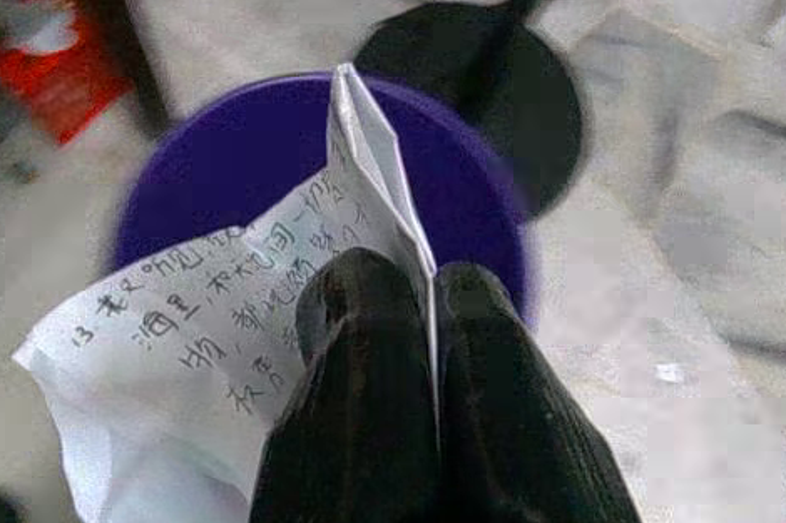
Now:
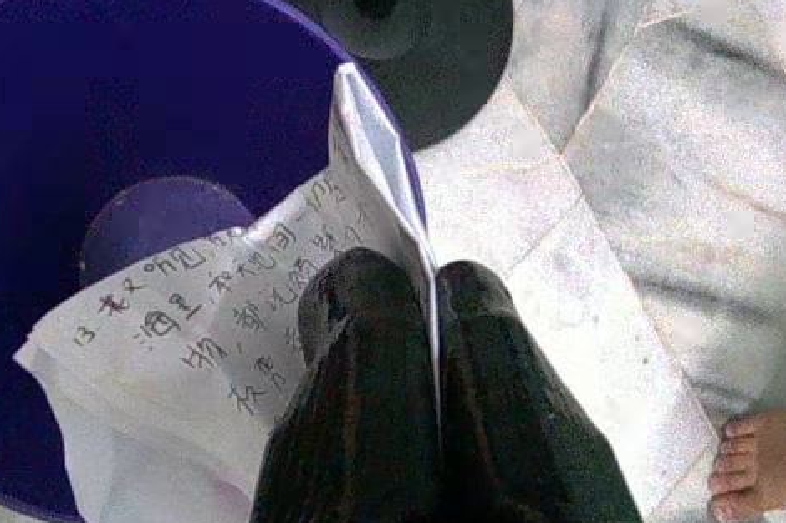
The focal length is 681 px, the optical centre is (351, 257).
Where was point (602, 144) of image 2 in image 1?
[684, 219]
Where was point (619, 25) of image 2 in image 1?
[687, 118]
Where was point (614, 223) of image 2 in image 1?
[703, 289]
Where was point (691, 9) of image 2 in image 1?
[752, 100]
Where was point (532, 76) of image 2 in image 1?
[612, 163]
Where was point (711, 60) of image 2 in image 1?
[779, 142]
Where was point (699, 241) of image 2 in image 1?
out of view
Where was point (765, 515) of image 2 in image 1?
out of view
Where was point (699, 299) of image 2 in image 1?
out of view
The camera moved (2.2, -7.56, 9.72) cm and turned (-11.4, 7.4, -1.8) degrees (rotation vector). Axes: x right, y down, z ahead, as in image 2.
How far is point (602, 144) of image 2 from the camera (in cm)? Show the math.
Same point in image 1: (684, 219)
Lens distortion: small
Without the rotation = (684, 219) rotated by (11.4, -7.4, 1.8) degrees = (592, 94)
Shift in y = 94 - 144 = -50 px
Pixels from centre = 94 - 257 = -163 px
Depth = (focal length * move down - pixels from centre * move ahead) / shift = (681 * (-7.56) - (-163) * 9.72) / (-50) = (-5148.36 - (-1584.36)) / (-50) = -3564 / (-50) = 71.3 cm
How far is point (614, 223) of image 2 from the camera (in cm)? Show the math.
Same point in image 1: (703, 289)
Lens distortion: small
Without the rotation = (703, 289) rotated by (11.4, -7.4, 1.8) degrees = (601, 164)
Shift in y = 164 - 223 = -59 px
Pixels from centre = 164 - 257 = -93 px
Depth = (focal length * move down - pixels from centre * move ahead) / shift = (681 * (-7.56) - (-93) * 9.72) / (-59) = (-5148.36 - (-903.96)) / (-59) = -4244.4 / (-59) = 71.9 cm
